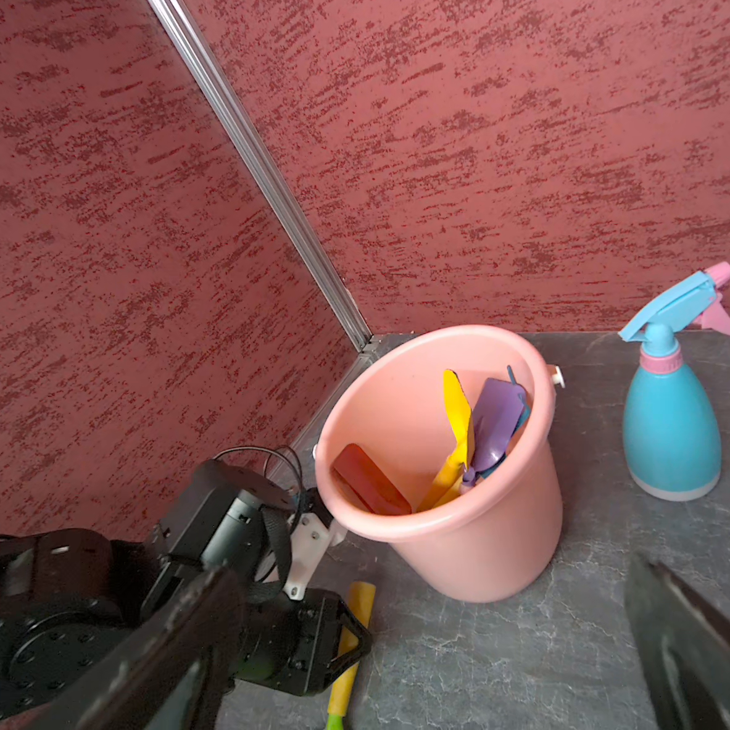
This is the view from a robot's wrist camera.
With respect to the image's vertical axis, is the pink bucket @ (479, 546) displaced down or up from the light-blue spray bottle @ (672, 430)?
down
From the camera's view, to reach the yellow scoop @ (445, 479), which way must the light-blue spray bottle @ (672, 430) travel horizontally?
left
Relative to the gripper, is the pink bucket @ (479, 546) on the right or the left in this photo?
right
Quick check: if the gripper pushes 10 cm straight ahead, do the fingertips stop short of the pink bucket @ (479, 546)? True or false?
true
